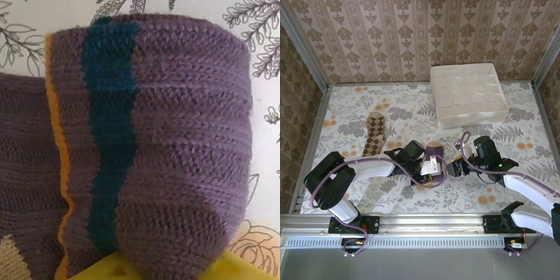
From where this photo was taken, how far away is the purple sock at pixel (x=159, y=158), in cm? about 7.5 centimeters
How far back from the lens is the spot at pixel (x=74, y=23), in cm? about 12.5 centimeters
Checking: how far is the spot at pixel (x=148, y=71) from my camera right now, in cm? about 7.6 centimeters
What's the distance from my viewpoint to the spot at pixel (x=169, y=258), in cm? about 7.2 centimeters
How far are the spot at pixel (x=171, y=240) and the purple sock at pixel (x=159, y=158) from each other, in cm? about 1.5 centimeters
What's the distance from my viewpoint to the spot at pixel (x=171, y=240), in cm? about 7.2 centimeters
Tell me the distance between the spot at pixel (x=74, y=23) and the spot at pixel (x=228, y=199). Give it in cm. about 7.9 centimeters
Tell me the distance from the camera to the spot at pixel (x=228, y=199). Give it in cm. about 7.5 centimeters
